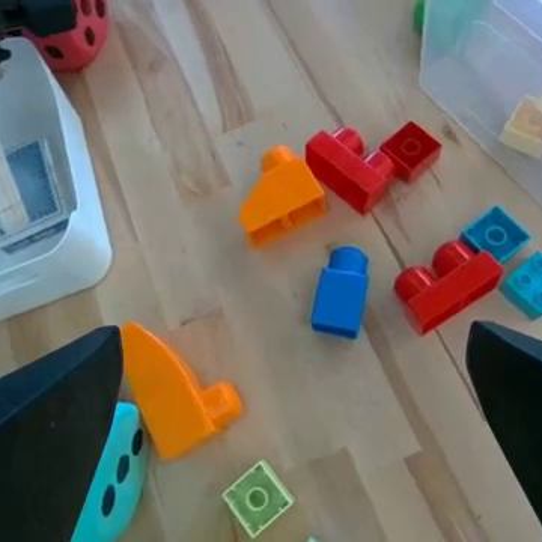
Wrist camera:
> Would a sideways shift to the camera's left take the gripper away from or toward the blue peg block at pixel [496, 234]?
Away from.
> If the robot clears objects from right to left in the image, which does it pick first, the blue peg block at pixel [496, 234] or the orange block at pixel [285, 204]?
The blue peg block.
